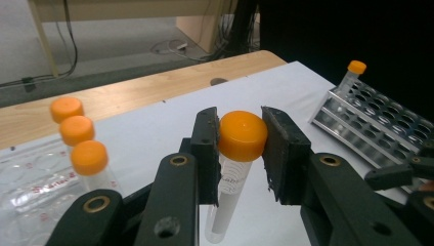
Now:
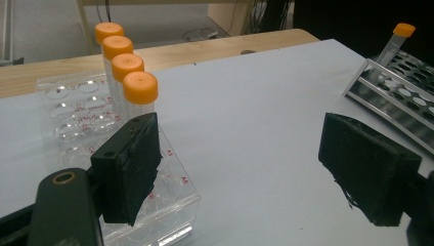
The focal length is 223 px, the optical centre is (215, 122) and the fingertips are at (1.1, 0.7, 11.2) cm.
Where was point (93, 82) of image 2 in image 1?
[53, 154]
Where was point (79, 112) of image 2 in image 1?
[36, 195]
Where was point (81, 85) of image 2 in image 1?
[39, 160]
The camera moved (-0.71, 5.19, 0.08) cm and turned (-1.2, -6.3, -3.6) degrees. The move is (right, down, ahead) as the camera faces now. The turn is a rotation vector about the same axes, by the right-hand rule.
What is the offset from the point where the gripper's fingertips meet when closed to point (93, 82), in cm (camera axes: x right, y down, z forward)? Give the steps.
Match in image 1: (53, 154)
Lens distortion: small
With the camera's turn undone = (53, 154) rotated by (1.2, 6.3, 3.6) degrees = (87, 138)
Shift in y = 138 − 82 = 56 px
Pixels from centre = 138 − 122 = 16 px
Depth = (focal length × move down − pixels from centre × move ahead) / shift = (223 × 5.19 − 16 × 0.08) / 56 = (1157.37 − 1.28) / 56 = 1156.09 / 56 = 20.6 cm
Right of the camera = (x − centre x) × depth / focal length = (93 − 215) × 20.6 / 223 = -11.3 cm
Down from the camera = (y − centre y) × depth / focal length = (82 − 122) × 20.6 / 223 = -3.7 cm
From the fingertips = (right, down, depth) − fingertips = (-11.3, -3.7, 20.6) − (1.1, 0.7, 11.2) = (-12.4, -4.4, 9.4) cm
Would closing now pinch that exact spot? no
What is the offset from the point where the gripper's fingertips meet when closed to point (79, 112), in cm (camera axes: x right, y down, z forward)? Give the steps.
Match in image 1: (36, 195)
Lens distortion: small
With the camera's turn undone = (36, 195) rotated by (1.2, 6.3, 3.6) degrees = (70, 175)
Shift in y = 175 − 112 = 63 px
Pixels from centre = 175 − 122 = 53 px
Depth = (focal length × move down − pixels from centre × move ahead) / shift = (223 × 5.19 − 53 × 0.08) / 63 = (1157.37 − 4.24) / 63 = 1153.13 / 63 = 18.3 cm
Right of the camera ≈ -11.3 cm
Down from the camera ≈ -0.8 cm
From the fingertips = (right, down, depth) − fingertips = (-11.3, -0.8, 18.3) − (1.1, 0.7, 11.2) = (-12.4, -1.5, 7.1) cm
Would closing now pinch that exact spot? no
